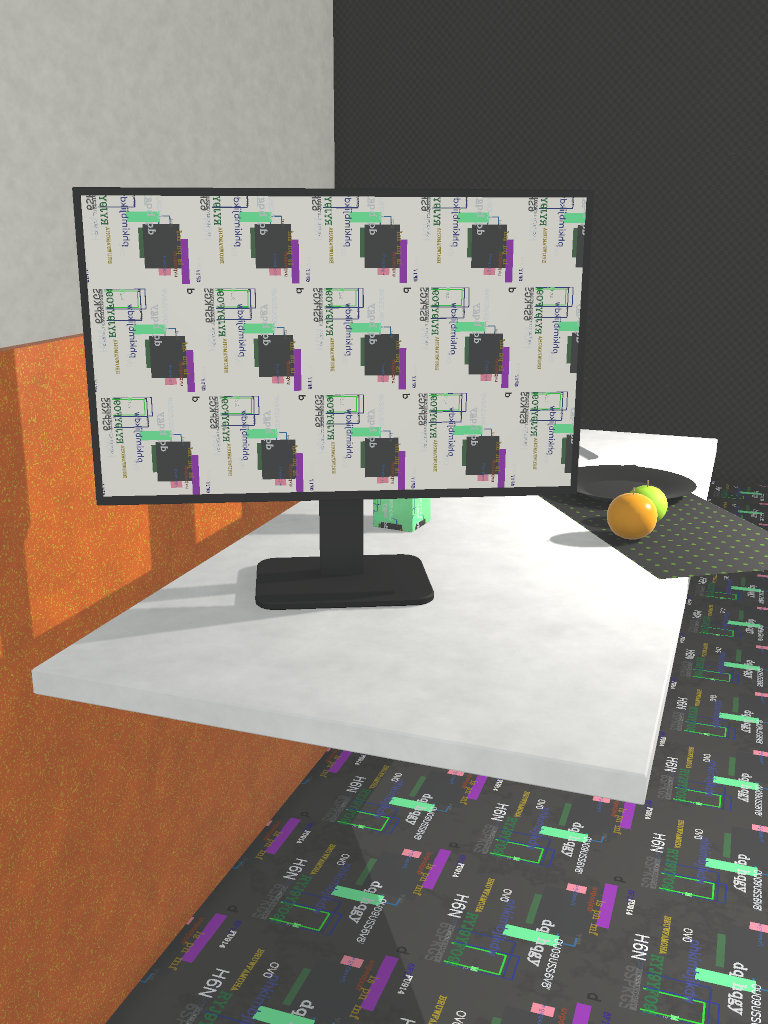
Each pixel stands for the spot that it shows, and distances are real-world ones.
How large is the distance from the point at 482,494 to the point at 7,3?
3153 millimetres

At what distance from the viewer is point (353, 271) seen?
121.8 cm

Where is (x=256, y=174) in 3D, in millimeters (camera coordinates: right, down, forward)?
(-590, -1560, 4787)

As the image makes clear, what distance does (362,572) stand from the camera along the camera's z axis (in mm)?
1335

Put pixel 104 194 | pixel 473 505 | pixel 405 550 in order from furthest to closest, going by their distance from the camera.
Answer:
pixel 473 505 > pixel 405 550 > pixel 104 194

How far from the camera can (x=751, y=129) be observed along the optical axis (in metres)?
4.232

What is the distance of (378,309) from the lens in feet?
4.047

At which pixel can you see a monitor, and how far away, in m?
(333,357), 1.244 m

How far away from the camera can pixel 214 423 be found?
1.253 m

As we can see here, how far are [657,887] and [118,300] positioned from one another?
4.518 feet

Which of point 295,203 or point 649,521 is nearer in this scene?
point 295,203

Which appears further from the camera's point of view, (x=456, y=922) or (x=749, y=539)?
(x=456, y=922)

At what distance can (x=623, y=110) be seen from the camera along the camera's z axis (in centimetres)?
448.0

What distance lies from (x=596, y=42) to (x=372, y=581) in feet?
12.845

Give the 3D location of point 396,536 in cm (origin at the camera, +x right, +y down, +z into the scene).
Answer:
(1.8, 3.6, 152.5)

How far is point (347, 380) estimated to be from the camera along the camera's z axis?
49.36 inches

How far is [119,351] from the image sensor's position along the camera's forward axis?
1.218 meters

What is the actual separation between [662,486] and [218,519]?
2.490ft
